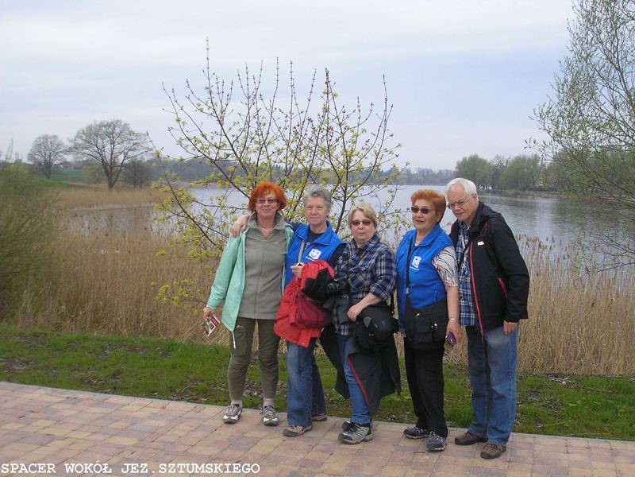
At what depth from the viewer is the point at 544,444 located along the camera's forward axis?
4102 millimetres

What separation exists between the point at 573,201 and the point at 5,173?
9.46 m

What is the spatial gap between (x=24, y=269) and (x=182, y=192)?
405 cm

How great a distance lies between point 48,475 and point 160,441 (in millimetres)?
745

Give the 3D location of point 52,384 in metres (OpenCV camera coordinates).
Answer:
(-2.34, 1.29, 5.55)

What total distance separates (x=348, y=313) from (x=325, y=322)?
0.25 m

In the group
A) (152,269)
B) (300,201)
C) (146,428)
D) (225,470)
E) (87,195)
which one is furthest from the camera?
(87,195)

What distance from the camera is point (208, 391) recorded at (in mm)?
5363

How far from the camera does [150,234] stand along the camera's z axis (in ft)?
36.0

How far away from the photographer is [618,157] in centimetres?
962

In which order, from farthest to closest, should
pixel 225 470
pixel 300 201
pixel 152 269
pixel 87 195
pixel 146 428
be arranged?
pixel 87 195, pixel 152 269, pixel 300 201, pixel 146 428, pixel 225 470

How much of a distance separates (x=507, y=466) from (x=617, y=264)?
273 inches

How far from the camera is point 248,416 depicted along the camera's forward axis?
4.71 metres

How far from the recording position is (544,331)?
691cm

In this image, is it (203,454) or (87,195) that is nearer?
(203,454)

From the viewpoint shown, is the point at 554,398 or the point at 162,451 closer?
the point at 162,451

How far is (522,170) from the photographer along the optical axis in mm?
12516

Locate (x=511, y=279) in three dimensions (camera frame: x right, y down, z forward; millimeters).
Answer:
(1158, 244, 3740)

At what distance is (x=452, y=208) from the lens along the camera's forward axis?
393 centimetres

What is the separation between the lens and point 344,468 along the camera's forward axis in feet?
12.4

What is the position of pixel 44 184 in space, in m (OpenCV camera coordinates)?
(-5.10, -1.00, 11.73)

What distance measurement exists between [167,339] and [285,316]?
352 centimetres

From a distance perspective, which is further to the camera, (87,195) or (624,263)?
(87,195)
